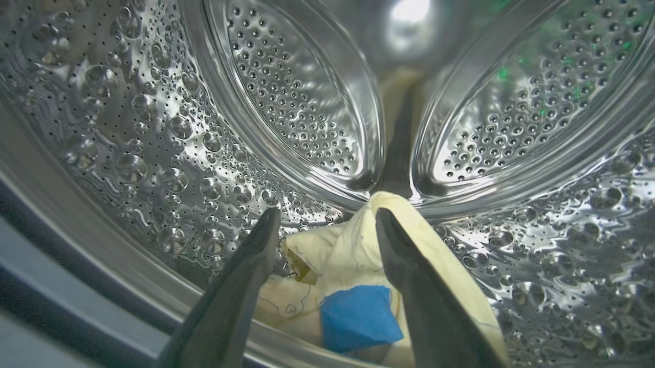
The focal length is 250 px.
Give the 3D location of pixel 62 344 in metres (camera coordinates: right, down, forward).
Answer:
(-0.115, 0.072, 0.099)

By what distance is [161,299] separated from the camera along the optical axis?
13.8 cm

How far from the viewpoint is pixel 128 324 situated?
0.401 ft

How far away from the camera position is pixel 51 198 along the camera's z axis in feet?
0.38

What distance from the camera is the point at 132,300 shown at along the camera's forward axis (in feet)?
0.42

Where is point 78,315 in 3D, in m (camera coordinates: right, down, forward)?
(-0.116, 0.064, 0.108)

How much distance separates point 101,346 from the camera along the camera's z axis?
110 millimetres

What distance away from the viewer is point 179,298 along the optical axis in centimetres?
13.9

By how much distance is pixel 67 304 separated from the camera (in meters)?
0.11

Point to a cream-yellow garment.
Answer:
(348,246)

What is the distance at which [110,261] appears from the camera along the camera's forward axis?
12.8 centimetres
